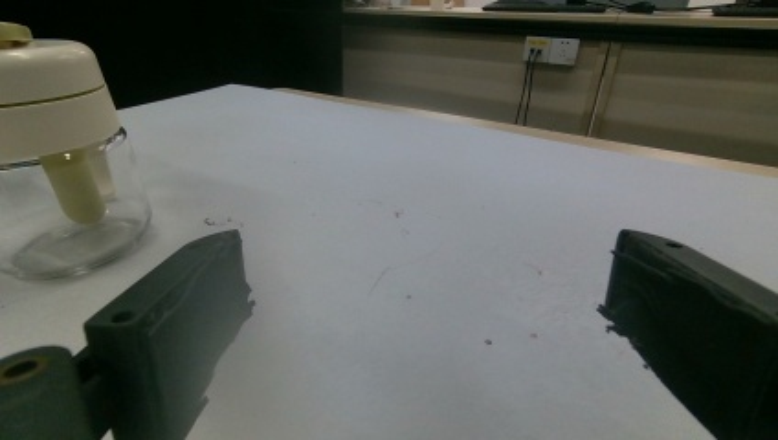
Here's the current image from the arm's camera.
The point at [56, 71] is 10 cm above the table.
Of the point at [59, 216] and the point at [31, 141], the point at [31, 141] is higher.
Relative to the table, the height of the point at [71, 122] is 8 cm.
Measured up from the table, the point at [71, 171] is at 6 cm.
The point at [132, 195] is 3 cm above the table.
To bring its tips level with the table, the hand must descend 8 cm.
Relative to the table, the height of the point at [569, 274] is 0 cm.
